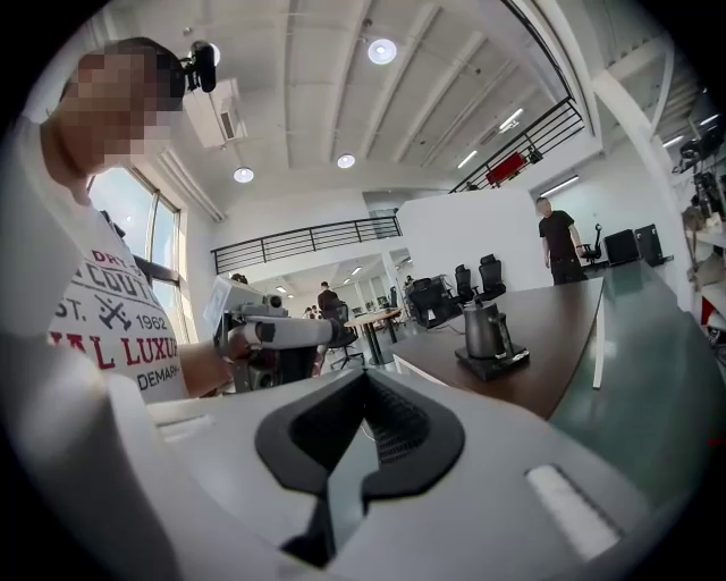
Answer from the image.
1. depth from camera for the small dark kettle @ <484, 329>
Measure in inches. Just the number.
15.2
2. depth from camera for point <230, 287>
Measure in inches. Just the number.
6.8
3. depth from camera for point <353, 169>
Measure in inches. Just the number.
206.2
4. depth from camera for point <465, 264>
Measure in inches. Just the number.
130.8
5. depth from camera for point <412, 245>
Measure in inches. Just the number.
192.8
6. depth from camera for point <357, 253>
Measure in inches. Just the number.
185.7
